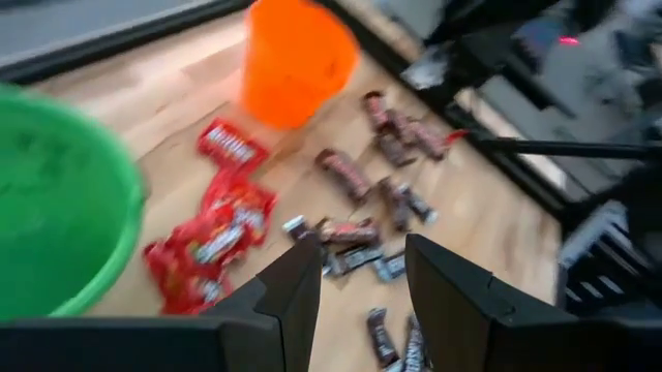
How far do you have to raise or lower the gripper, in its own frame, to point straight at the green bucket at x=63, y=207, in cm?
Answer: down: 5.5
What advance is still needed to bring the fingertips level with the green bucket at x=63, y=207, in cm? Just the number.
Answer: 16.3
